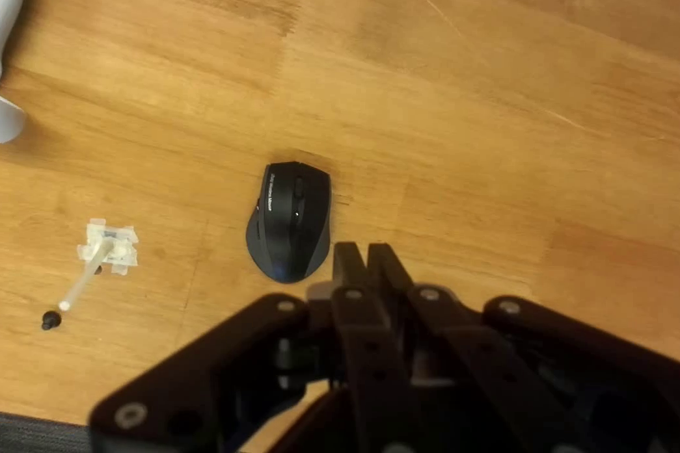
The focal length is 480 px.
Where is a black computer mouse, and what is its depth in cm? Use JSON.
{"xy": [289, 217], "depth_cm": 37.7}
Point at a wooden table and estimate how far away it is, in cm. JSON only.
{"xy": [507, 142], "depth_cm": 40.9}
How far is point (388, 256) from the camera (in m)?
0.158
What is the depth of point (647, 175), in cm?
42.8
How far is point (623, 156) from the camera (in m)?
0.422
